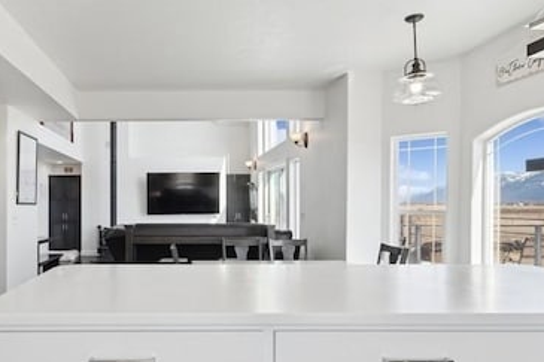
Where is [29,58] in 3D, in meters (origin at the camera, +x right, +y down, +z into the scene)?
(-2.00, -1.01, 3.41)

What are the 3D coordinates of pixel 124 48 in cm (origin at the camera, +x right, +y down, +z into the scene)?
(-132, -118, 382)

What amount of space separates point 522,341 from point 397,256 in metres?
2.43

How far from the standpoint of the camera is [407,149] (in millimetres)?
5149

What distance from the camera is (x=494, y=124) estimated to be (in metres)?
4.36

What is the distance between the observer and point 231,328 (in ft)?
3.93

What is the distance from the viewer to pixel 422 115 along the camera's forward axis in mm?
4972

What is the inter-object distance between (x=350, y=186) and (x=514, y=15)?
2017 millimetres

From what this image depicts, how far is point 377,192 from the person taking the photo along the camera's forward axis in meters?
5.02

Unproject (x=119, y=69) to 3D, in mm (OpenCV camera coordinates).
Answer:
(-1573, -1150, 4412)

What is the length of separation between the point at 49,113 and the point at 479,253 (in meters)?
4.74

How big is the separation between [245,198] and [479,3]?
9.36 metres

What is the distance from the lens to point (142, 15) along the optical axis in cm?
319

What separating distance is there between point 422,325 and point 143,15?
284 centimetres

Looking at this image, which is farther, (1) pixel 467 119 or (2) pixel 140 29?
(1) pixel 467 119

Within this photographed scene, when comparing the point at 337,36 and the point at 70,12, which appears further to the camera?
the point at 337,36

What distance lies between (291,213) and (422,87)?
529cm

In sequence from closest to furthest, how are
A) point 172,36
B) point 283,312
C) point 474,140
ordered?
point 283,312 < point 172,36 < point 474,140

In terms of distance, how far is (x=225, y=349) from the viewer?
120 cm

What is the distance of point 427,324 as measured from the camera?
4.21ft

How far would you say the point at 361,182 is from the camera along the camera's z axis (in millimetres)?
4962

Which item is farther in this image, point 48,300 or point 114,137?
point 114,137

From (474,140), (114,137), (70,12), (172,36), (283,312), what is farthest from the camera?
(114,137)
